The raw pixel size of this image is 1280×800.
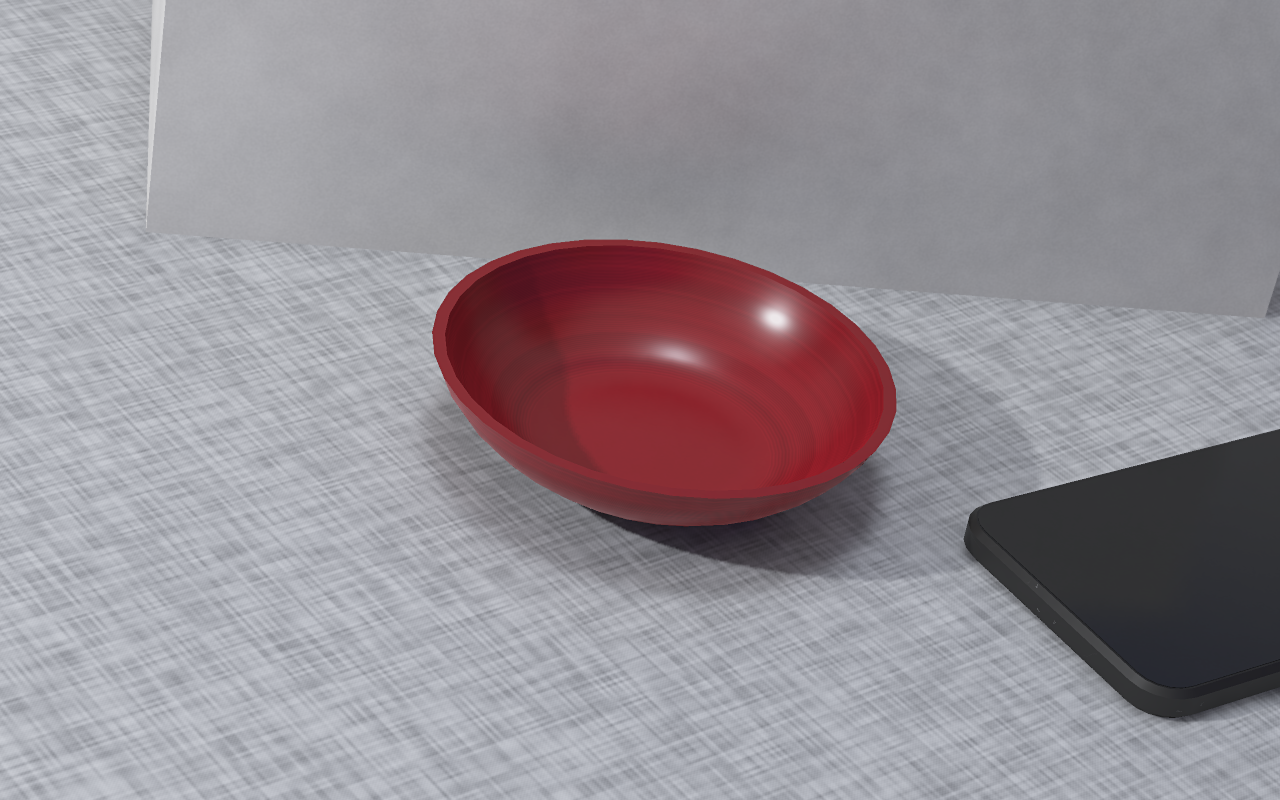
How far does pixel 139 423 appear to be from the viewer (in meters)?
0.717

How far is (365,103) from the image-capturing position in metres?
0.775

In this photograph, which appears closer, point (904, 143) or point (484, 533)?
point (484, 533)

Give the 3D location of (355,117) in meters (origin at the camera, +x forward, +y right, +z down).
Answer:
(0.777, -0.071, -0.070)

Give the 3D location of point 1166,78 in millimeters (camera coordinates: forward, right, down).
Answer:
(798, 135, -82)

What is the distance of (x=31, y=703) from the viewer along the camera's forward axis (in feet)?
2.063

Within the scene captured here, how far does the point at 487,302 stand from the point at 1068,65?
165 mm

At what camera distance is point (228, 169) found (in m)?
0.781

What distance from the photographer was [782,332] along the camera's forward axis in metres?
0.763

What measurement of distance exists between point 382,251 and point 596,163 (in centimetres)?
6.0

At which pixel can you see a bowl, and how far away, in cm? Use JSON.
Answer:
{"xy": [662, 380], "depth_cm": 76.1}

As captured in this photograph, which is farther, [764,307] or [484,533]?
[764,307]

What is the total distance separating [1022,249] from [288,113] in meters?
0.197

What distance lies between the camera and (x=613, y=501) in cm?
68.7

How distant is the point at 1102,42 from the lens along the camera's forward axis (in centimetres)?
79.0

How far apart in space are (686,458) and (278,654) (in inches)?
4.89

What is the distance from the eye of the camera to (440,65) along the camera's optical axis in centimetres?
77.2
